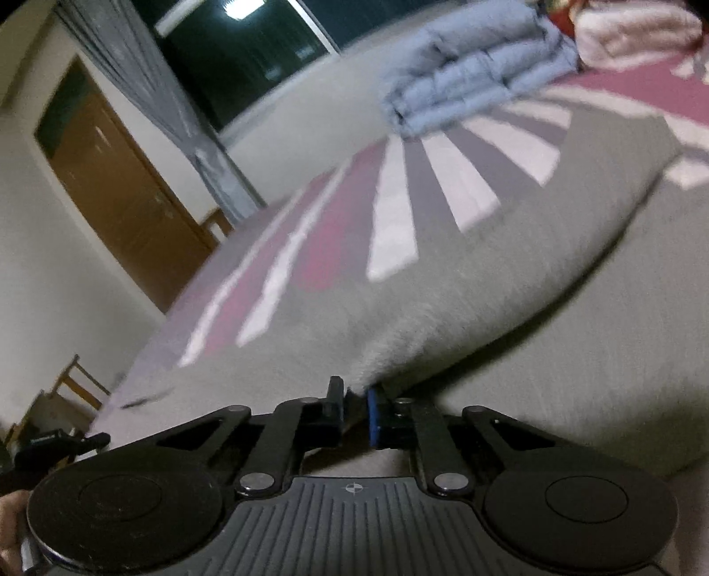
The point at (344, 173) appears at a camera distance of 36.2 in.
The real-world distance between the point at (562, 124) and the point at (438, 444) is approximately 19.2 in.
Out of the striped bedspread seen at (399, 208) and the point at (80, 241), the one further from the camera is the point at (80, 241).
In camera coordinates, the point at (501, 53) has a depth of 21.4 in.
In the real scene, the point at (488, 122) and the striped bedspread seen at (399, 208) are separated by 12.3 in, point to point.
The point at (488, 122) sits 20.9 in from the camera.
